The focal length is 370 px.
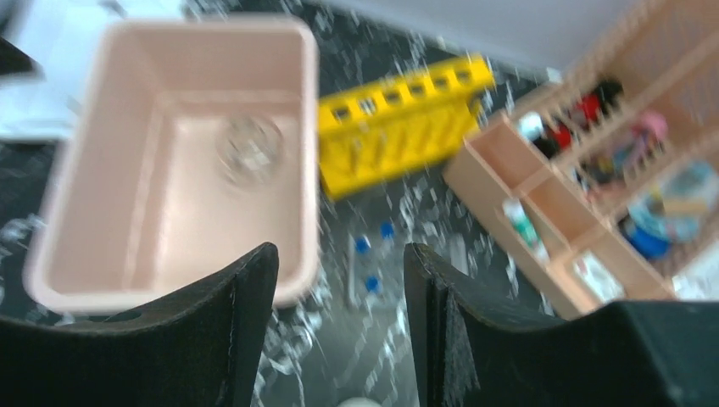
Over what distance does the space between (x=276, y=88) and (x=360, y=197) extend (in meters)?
0.171

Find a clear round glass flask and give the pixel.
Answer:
[248, 150]

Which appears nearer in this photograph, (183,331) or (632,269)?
(183,331)

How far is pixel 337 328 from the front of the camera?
408 millimetres

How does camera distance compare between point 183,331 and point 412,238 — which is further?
point 412,238

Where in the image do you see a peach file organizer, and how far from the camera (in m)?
(593, 170), 0.488 m

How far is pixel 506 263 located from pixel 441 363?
0.397m

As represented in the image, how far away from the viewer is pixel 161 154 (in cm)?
44.4

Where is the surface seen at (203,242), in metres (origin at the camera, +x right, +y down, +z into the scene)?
(-0.182, 0.041, 0.428)

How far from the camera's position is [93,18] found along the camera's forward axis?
0.548 meters

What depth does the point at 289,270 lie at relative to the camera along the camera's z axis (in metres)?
0.421

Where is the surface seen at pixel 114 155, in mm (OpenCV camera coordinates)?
(-243, -51, 361)

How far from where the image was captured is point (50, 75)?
504mm

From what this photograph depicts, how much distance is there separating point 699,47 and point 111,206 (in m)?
0.659

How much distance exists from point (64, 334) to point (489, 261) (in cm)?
45.4

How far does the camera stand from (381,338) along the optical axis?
40.8 cm

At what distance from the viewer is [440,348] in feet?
0.291

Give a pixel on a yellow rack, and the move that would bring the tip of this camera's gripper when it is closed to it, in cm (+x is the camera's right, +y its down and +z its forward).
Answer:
[398,119], offset (5.3, -11.9, 27.7)

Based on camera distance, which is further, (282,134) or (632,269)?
(282,134)

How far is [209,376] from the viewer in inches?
3.02
